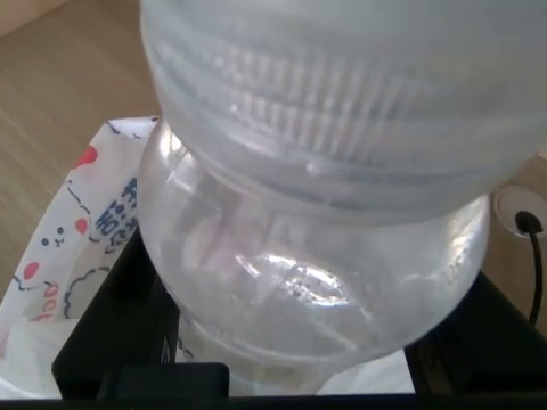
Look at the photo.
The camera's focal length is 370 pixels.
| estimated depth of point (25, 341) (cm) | 20.2 |
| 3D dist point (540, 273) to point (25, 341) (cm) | 39.7 |
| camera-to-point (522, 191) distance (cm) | 39.3 |
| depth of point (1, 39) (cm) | 43.7 |
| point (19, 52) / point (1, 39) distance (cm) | 3.7 |
